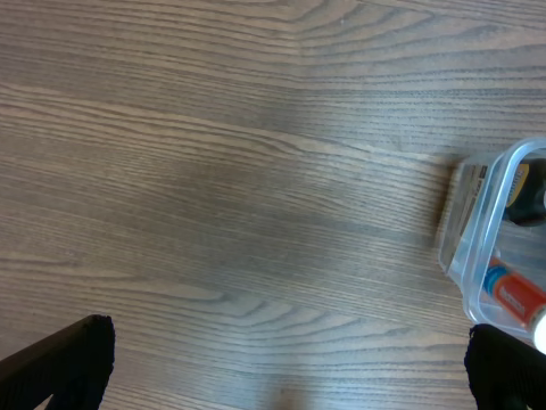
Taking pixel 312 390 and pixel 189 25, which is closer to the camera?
pixel 189 25

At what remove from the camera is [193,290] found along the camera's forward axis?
0.369 meters

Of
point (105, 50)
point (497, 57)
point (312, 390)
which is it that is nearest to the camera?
point (497, 57)

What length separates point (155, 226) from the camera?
0.364 metres

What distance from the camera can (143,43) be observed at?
0.342 metres

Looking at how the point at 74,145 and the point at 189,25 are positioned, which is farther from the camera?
the point at 74,145

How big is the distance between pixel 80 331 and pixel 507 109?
360 mm

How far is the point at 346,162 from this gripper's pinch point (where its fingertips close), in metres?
0.261

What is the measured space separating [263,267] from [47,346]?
28.8 cm

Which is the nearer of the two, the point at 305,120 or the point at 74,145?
the point at 305,120

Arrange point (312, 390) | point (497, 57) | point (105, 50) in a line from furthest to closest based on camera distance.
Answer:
point (312, 390) > point (105, 50) > point (497, 57)

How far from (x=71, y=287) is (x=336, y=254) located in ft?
0.884

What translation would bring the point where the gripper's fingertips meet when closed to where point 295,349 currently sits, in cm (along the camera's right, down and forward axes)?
(1.9, 10.9, 27.1)

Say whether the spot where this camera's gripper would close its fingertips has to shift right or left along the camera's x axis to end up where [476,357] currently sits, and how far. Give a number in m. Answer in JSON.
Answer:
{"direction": "right", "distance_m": 0.047}

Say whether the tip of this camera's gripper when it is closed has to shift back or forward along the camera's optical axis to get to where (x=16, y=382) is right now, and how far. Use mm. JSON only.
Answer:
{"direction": "back", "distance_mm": 30}

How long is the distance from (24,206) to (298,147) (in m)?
0.278

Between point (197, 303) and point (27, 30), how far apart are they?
0.303m

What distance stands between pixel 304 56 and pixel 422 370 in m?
0.321

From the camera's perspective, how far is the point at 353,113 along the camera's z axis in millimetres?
330

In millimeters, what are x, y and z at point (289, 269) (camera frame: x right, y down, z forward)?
(16, 62, 356)

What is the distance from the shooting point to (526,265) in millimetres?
332

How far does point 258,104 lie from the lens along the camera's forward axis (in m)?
0.338

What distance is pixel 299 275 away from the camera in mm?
356

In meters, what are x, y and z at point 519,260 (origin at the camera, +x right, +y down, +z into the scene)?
(0.230, 0.052, 0.332)

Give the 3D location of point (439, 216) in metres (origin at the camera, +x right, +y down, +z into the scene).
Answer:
(0.155, 0.011, 0.335)

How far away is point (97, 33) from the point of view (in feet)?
1.132

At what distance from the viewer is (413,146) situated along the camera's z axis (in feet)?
1.079
